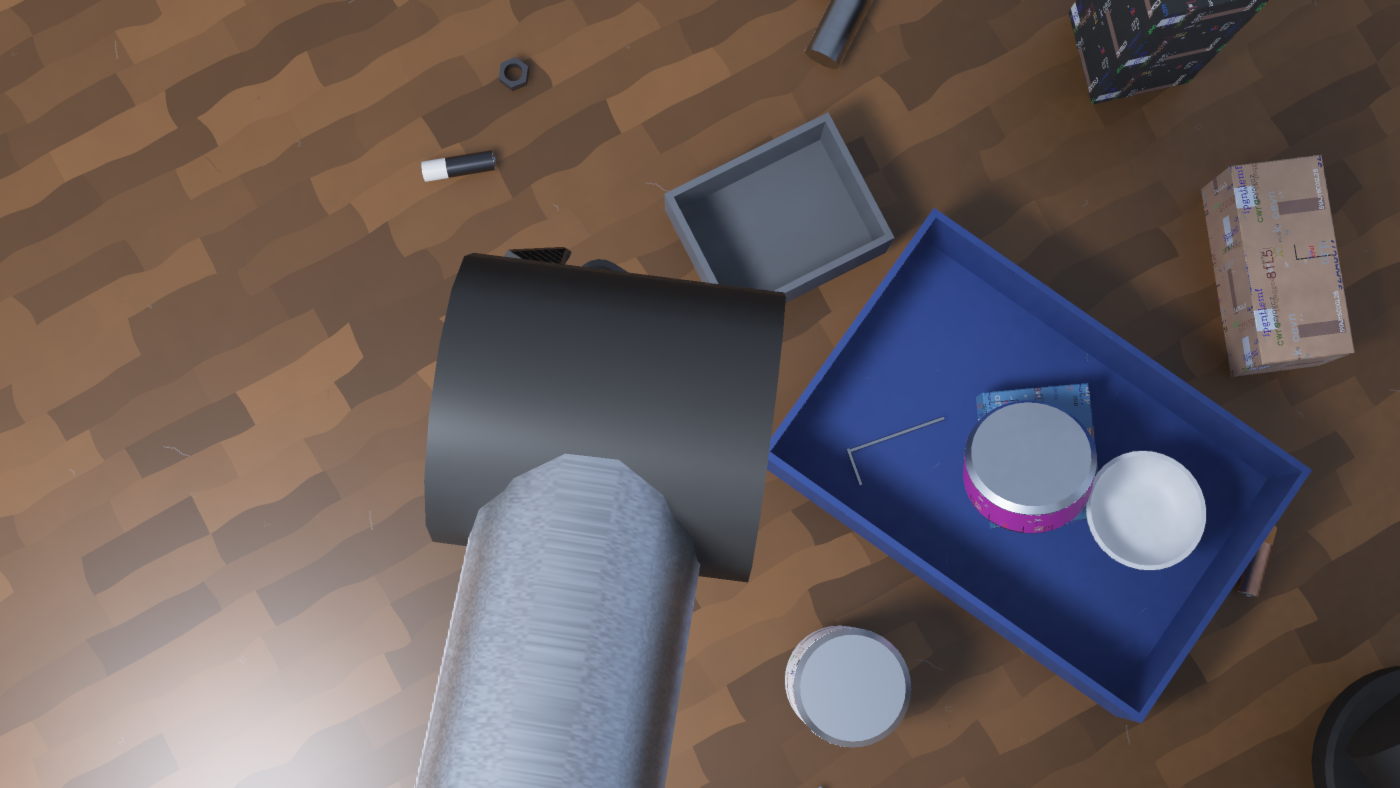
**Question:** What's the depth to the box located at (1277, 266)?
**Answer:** 4.0 ft

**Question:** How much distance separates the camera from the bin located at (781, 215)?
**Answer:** 4.3 ft

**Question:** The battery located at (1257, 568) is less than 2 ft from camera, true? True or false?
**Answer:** False

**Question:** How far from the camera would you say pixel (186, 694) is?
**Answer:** 4.2 ft

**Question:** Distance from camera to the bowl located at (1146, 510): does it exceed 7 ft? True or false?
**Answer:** False

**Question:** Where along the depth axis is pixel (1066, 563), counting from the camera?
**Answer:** 4.2 ft

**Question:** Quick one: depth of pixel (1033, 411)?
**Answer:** 4.0 ft

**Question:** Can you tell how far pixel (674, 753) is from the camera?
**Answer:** 4.2 ft

